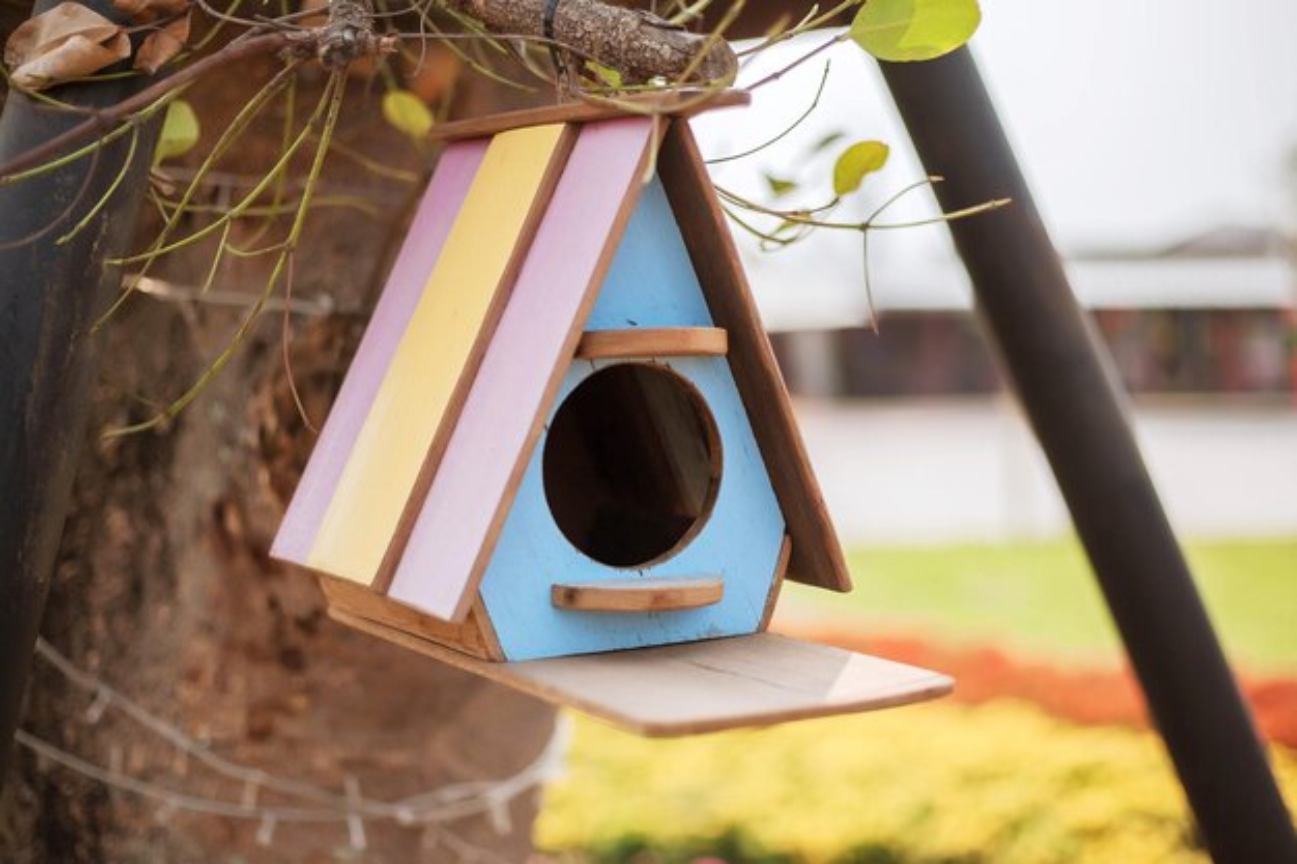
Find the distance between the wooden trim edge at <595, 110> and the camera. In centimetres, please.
79.8 centimeters
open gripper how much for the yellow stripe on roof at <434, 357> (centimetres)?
2.9 centimeters
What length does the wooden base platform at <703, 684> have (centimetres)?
20.6 centimeters
